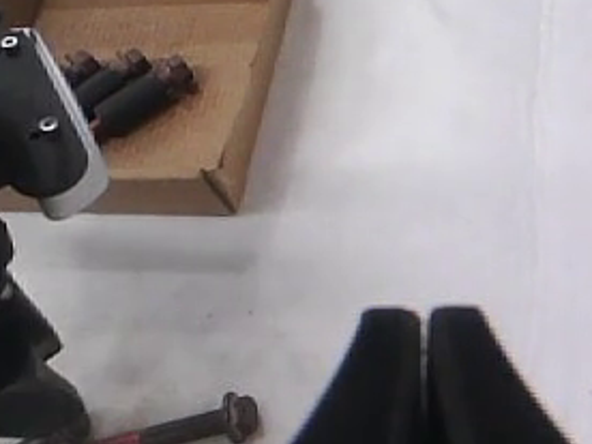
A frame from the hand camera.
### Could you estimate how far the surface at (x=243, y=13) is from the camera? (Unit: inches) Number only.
22.1

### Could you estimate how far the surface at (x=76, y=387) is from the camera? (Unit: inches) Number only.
19.1

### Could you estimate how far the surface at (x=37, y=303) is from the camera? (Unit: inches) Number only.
20.1

